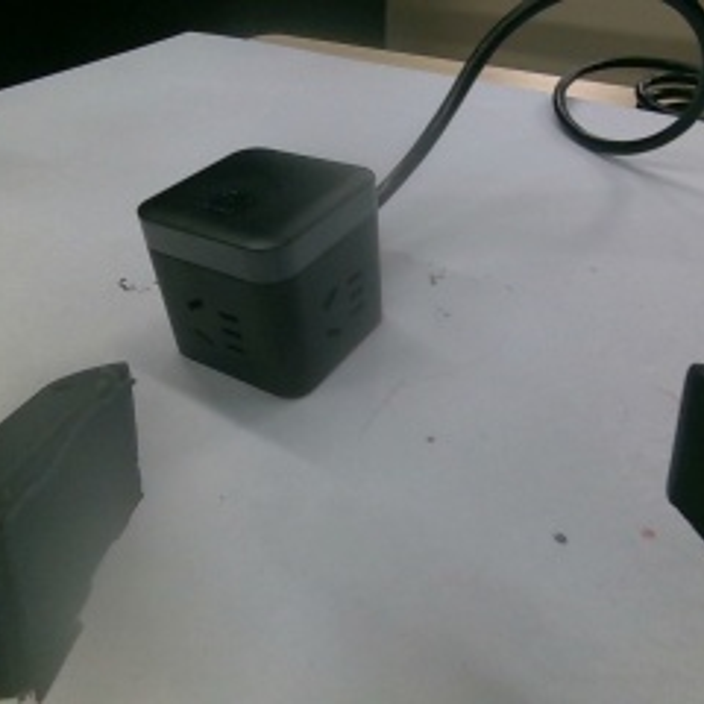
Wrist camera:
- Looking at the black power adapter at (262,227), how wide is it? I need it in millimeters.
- 71 mm
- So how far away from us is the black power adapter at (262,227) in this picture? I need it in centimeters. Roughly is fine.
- 18 cm
